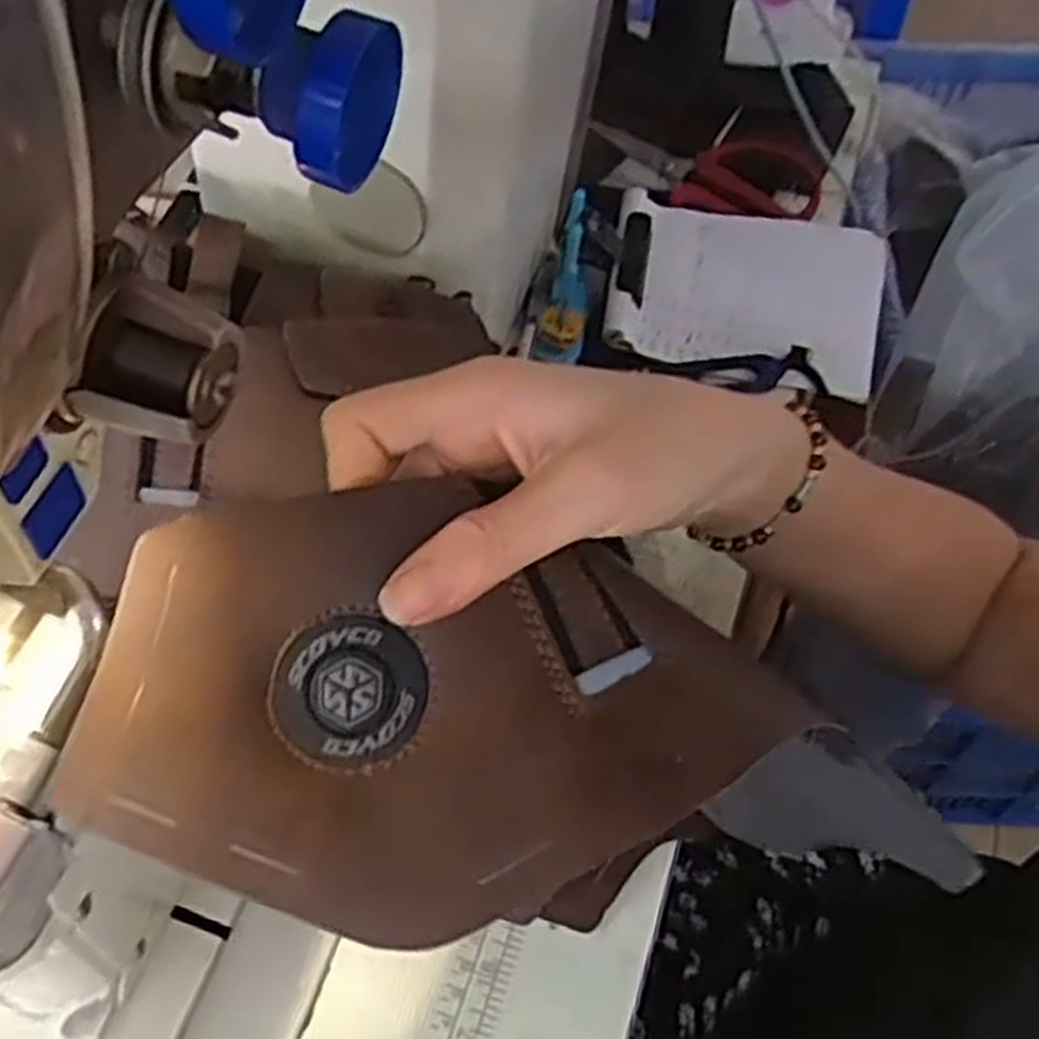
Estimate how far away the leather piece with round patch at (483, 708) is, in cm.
25.8
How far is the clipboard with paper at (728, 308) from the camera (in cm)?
55.6
